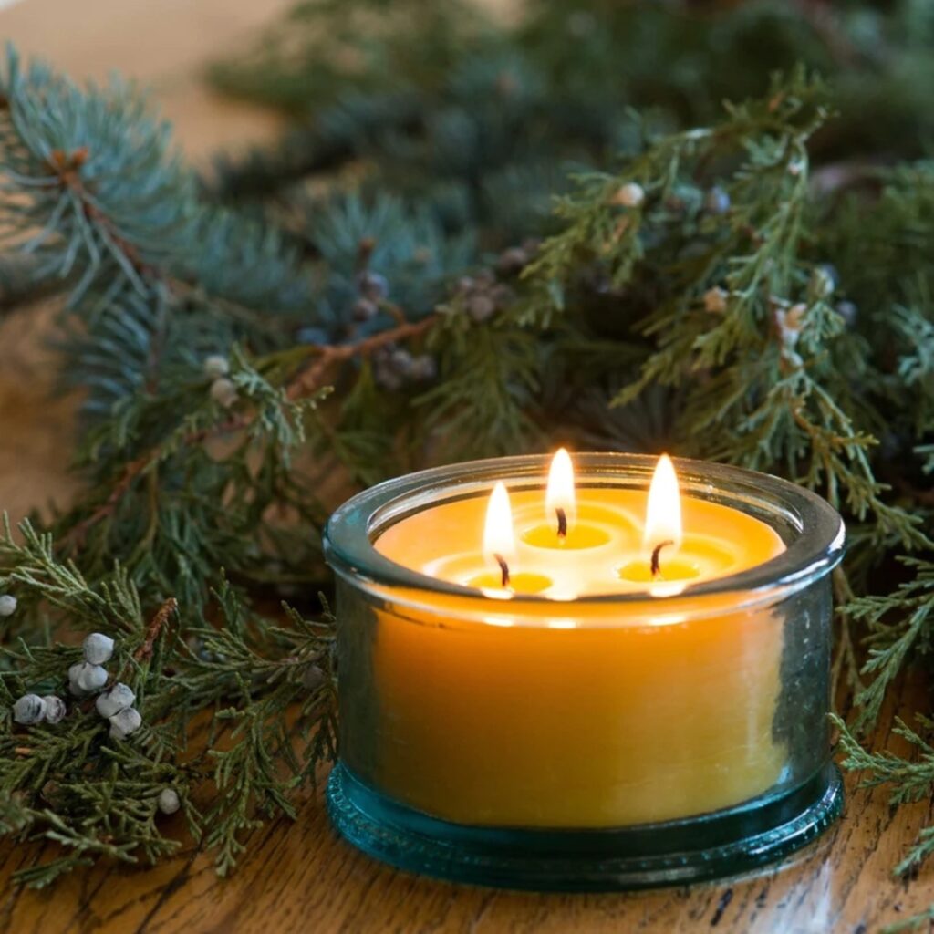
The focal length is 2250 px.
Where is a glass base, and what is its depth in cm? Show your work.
Position in the image: (585, 849)
Endpoints: (349, 842), (835, 819)
Apparent span = √((835 − 349)² + (842 − 819)²) = 487 px
Actual span ≈ 12.5 cm
Depth = focal length × actual span ÷ apparent span = 2250 × 12.5 ÷ 487 = 57.8 cm
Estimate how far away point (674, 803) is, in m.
0.569
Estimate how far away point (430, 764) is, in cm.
57.7
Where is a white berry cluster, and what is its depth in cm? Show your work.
Position in the image: (96, 682)
Endpoints: (84, 639), (128, 735)
Apparent span = √((128 − 84)² + (735 − 639)²) = 106 px
Actual span ≈ 2.9 cm
Depth = focal length × actual span ÷ apparent span = 2250 × 2.9 ÷ 106 = 61.6 cm
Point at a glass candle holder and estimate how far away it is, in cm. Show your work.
Position in the image: (583, 697)
Endpoints: (340, 700), (825, 690)
Apparent span = √((825 − 340)² + (700 − 690)²) = 485 px
Actual span ≈ 12.4 cm
Depth = focal length × actual span ÷ apparent span = 2250 × 12.4 ÷ 485 = 57.5 cm
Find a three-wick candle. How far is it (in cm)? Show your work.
Position in the image: (579, 661)
Endpoints: (372, 684), (781, 636)
Apparent span = √((781 − 372)² + (684 − 636)²) = 412 px
Actual span ≈ 10.5 cm
Depth = focal length × actual span ÷ apparent span = 2250 × 10.5 ÷ 412 = 57.3 cm
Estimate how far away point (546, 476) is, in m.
0.659
